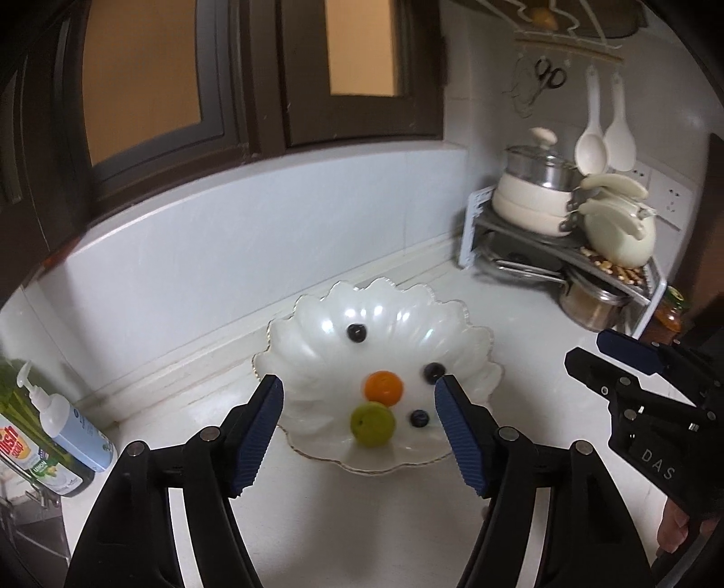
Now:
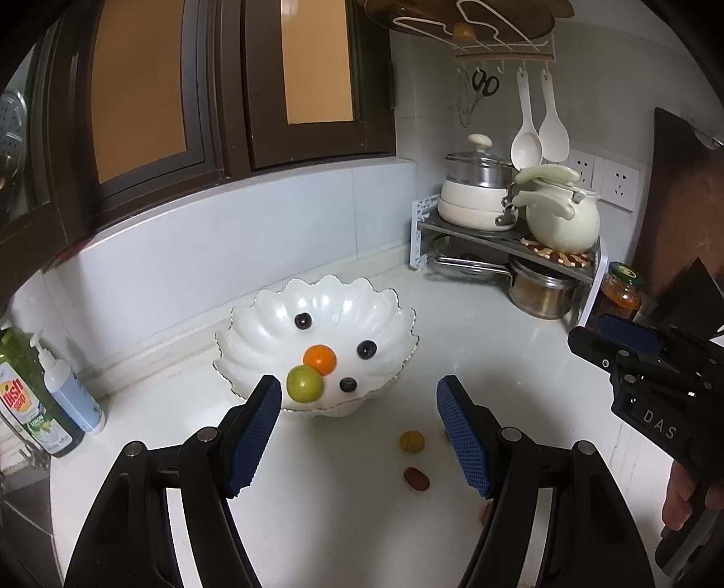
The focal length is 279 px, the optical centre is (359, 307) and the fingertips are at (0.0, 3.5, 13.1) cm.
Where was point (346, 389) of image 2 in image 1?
[419, 425]
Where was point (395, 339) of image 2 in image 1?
[469, 363]
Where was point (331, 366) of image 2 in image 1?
[397, 396]
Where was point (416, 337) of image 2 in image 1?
[499, 366]
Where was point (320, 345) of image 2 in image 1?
[385, 372]
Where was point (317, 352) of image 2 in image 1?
[384, 381]
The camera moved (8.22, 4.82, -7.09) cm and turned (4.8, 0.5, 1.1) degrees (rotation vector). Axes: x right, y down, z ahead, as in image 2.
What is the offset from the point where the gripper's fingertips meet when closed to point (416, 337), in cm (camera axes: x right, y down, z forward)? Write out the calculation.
In image 1: (499, 366)
Lens distortion: too large to triangulate
Depth: about 34.0 cm
Right of the camera: about 7.2 cm
Down from the camera: about 3.8 cm
From the fingertips = (right, down, depth) - fingertips = (7.2, 3.8, 34.0) - (0.0, 3.5, 13.1) = (7.2, 0.3, 20.9) cm
Would closing now pinch that exact spot? no
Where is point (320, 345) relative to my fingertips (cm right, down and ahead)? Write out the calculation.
In image 1: (385, 372)
Lens distortion: small
With the camera's turn undone = (385, 372) rotated by (-4.8, -0.5, -1.1) degrees = (385, 397)
Parallax in x = 385 - 320 = 65 px
Pixels from centre = 385 - 359 = 26 px
Depth = (focal length * move right - pixels from centre * move ahead) / parallax = (279 * 8.22 - 26 * (-7.09)) / 65 = (2293.38 - (-184.34)) / 65 = 2477.72 / 65 = 38.1 cm
Right of the camera: about -5.4 cm
Down from the camera: about 5.3 cm
From the fingertips = (right, down, depth) - fingertips = (-5.4, 5.3, 38.1) - (0.0, 3.5, 13.1) = (-5.4, 1.8, 25.0) cm
Would closing now pinch that exact spot? no
